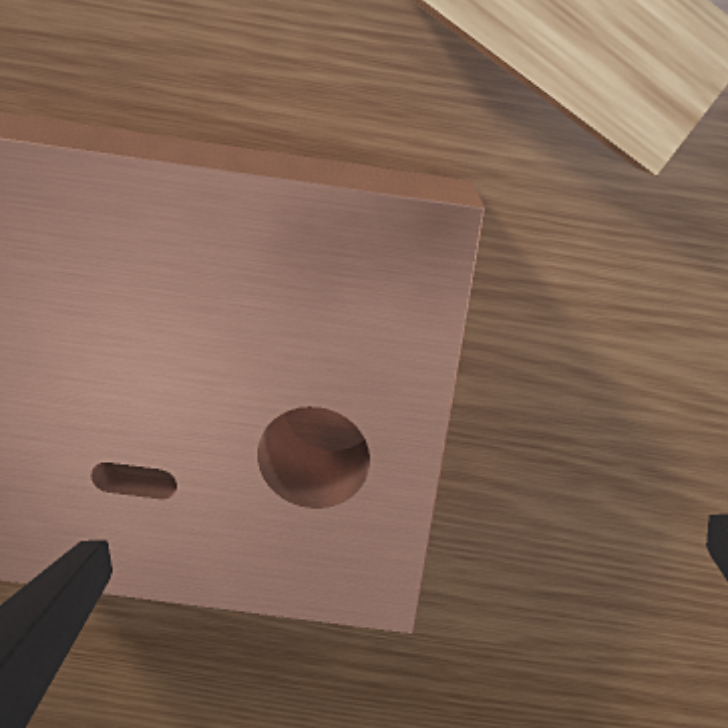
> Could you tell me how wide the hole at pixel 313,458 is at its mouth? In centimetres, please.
4 cm
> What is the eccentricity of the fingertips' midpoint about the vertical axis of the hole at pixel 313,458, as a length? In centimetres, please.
5 cm
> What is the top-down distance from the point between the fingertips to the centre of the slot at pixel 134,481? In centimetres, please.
11 cm
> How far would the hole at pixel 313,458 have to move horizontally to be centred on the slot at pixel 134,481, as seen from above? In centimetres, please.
6 cm
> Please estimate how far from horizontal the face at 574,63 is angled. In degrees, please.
0°
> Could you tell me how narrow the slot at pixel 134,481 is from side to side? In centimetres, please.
1 cm
